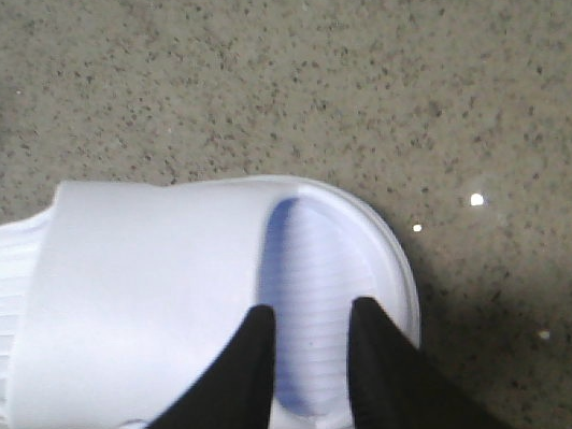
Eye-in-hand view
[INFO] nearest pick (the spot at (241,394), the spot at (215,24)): spot at (241,394)
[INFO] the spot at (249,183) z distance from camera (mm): 202
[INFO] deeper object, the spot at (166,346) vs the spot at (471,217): spot at (471,217)
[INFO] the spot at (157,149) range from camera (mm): 266
